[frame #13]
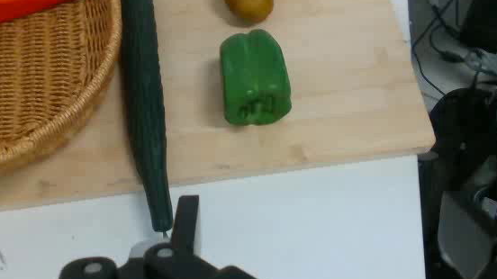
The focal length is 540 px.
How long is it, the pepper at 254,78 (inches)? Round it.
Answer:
About 3 inches
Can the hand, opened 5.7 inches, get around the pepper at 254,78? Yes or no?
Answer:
Yes
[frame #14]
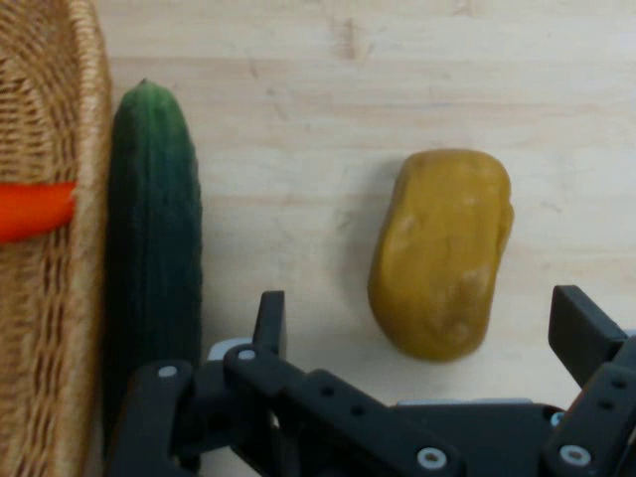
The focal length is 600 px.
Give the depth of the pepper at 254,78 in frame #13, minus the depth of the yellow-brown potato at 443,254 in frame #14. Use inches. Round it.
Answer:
10 inches
